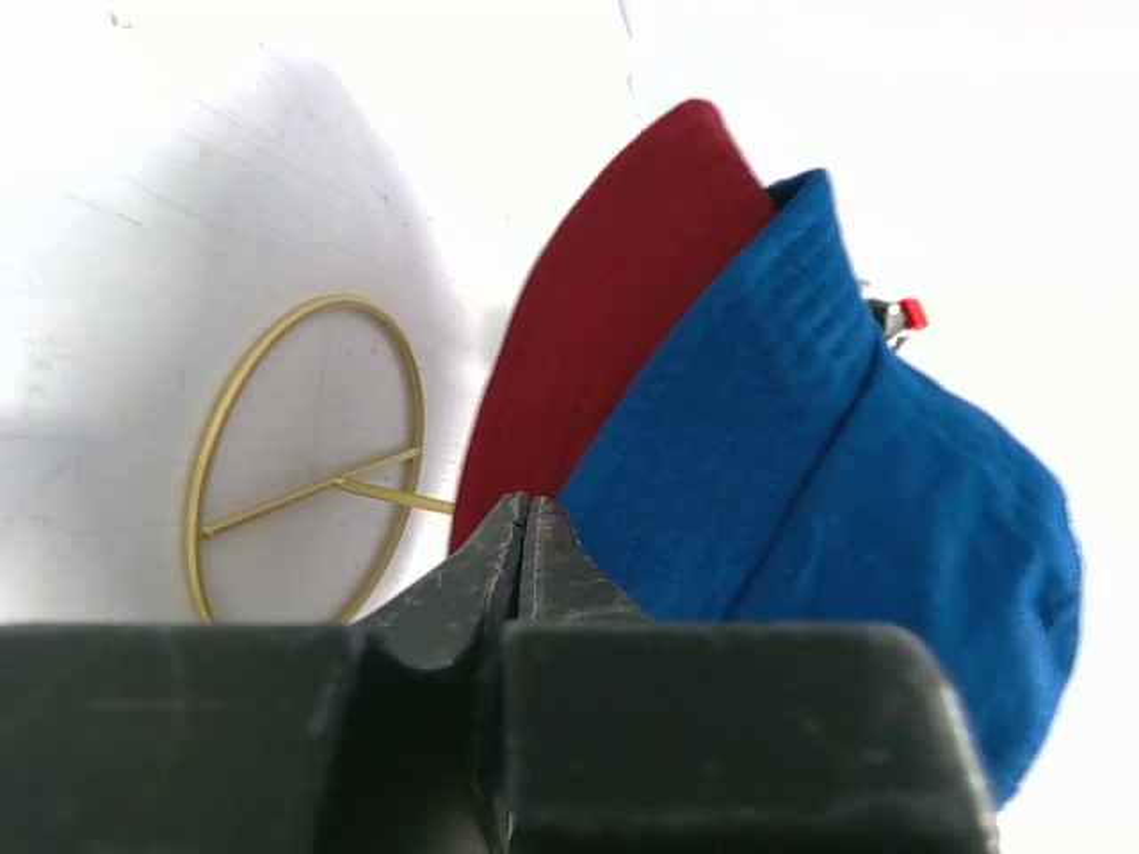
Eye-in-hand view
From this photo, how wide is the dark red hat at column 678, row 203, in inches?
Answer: 1.5 in
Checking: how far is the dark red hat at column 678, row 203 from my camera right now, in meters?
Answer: 0.186 m
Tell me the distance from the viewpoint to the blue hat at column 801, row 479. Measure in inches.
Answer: 7.1 in
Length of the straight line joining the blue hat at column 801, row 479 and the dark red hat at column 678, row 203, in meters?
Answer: 0.079 m
